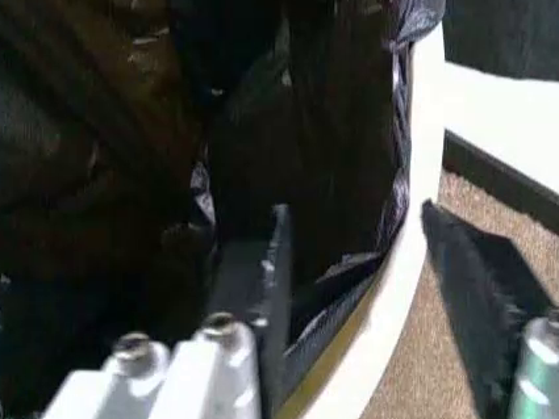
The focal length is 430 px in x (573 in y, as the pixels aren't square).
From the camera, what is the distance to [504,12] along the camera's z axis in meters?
0.34

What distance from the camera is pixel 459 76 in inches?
19.26

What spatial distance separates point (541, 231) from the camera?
1.852 feet

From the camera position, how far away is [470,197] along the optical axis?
58.7 centimetres

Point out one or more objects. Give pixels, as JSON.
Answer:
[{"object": "bag", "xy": [291, 110]}]

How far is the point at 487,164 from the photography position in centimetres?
56.1

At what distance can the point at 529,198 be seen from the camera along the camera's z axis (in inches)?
21.71
